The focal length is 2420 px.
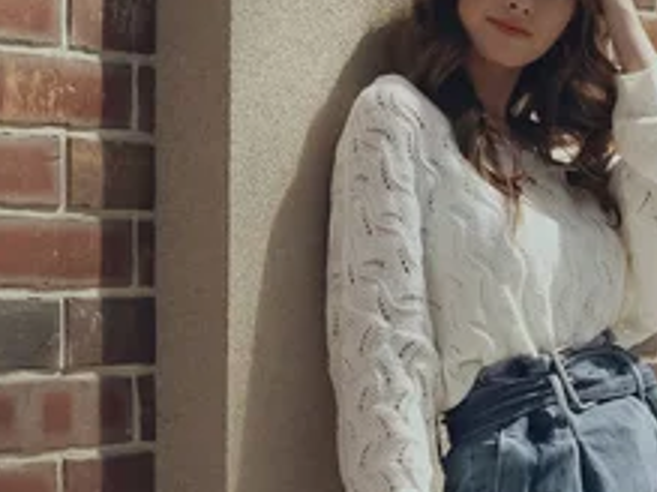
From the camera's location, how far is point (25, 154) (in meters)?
2.85

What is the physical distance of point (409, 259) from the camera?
3.01 metres

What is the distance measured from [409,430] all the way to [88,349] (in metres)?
0.40

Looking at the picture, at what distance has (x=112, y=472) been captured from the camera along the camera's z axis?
299cm

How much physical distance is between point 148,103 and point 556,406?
0.64 m

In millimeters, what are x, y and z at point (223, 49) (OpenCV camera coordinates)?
(-131, -244, 3009)

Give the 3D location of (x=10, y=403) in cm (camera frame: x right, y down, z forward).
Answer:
(-37, 18, 283)

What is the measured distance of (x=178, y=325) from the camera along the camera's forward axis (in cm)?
305

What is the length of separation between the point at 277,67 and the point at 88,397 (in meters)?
0.49

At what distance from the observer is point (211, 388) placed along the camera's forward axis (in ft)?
9.94

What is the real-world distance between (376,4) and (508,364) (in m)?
0.55

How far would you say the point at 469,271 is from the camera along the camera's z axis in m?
3.06

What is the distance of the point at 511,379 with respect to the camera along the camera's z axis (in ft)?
10.1

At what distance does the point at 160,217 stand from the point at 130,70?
19 centimetres

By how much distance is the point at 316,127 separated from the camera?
10.4 feet

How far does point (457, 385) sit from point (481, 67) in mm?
472

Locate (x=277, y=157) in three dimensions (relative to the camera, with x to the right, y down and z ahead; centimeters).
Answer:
(-7, -11, 309)

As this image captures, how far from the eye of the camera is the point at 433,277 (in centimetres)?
307
